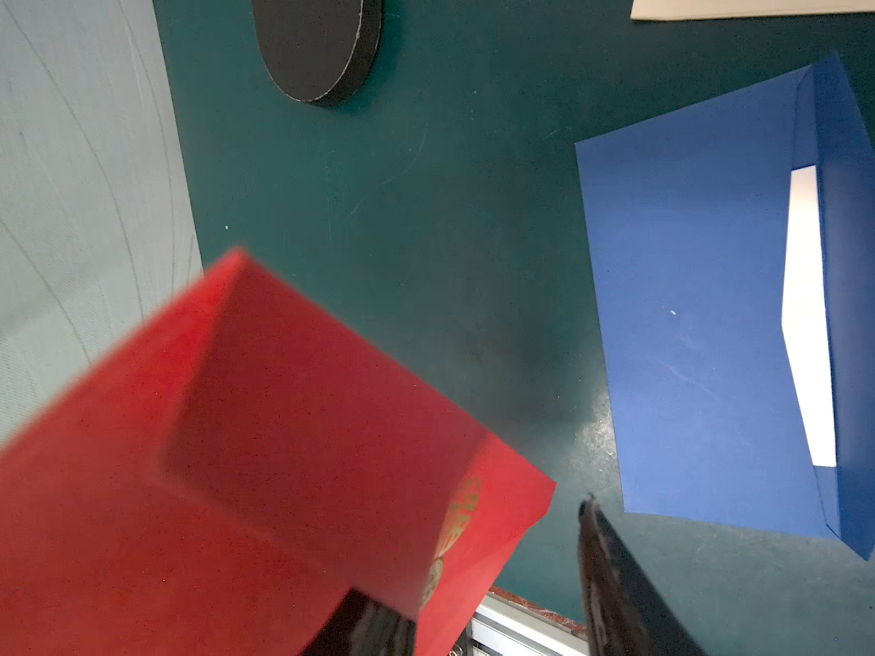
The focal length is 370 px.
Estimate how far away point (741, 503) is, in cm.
20.8
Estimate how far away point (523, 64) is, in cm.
22.2
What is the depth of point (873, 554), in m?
0.18
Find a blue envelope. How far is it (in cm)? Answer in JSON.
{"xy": [696, 314], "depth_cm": 20.2}
